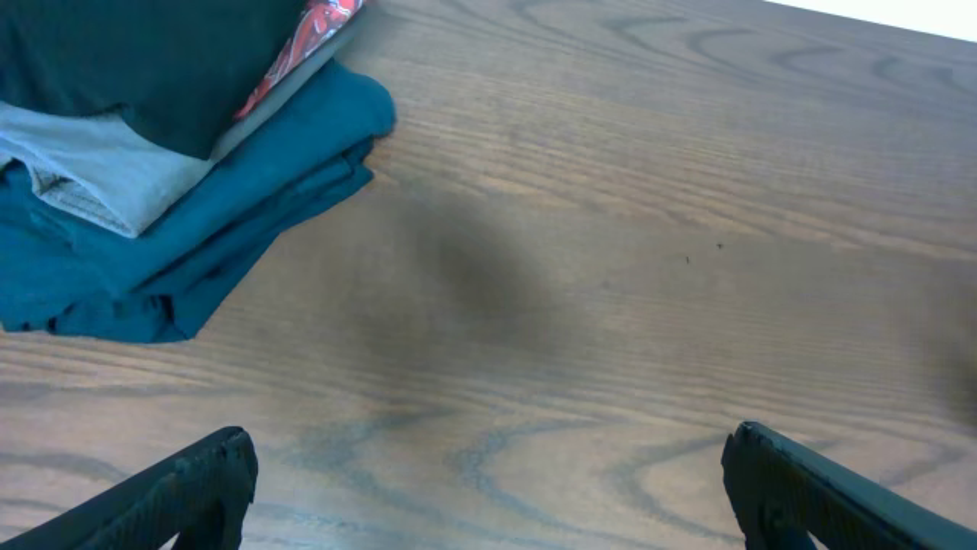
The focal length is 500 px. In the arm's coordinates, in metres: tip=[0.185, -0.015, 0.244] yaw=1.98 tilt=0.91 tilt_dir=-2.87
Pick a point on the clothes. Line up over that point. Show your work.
Clothes: at (139, 63)
Spot straight below the gripper: (421, 494)
Gap right in the picture ≈ -0.161 m
Gap up in the picture ≈ 0.191 m
Picture right, in the arm's axes = (cos(yaw), sin(yaw)) = (cos(1.98), sin(1.98)) = (-0.398, 0.917)
Picture up, in the arm's axes = (-sin(yaw), cos(yaw)) = (-0.917, -0.398)
Move = gap right * picture right + gap up * picture up = -0.161 * (-0.398, 0.917) + 0.191 * (-0.917, -0.398) = (-0.111, -0.224) m
New position = tip + move = (0.185, -0.015) + (-0.111, -0.224) = (0.074, -0.239) m
Distance to move = sqrt((-0.111)^2 + (-0.224)^2) = 0.250 m
Lined up to begin with (within 0.02 m)? 0.250 >= 0.02, so no
